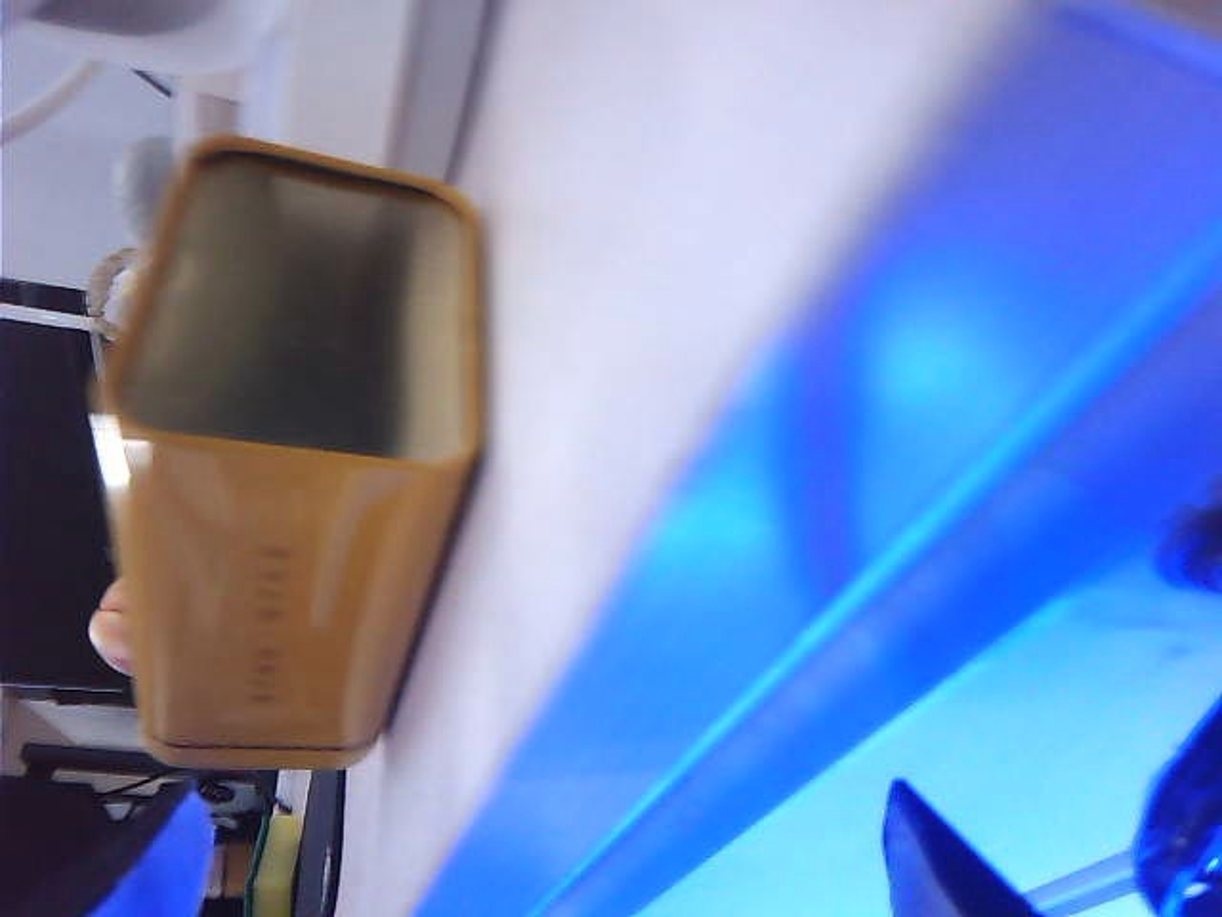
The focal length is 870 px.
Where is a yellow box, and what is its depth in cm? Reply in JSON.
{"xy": [287, 447], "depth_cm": 14.0}
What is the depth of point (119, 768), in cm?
143.7
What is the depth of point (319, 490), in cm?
14.7
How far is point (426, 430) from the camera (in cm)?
15.2
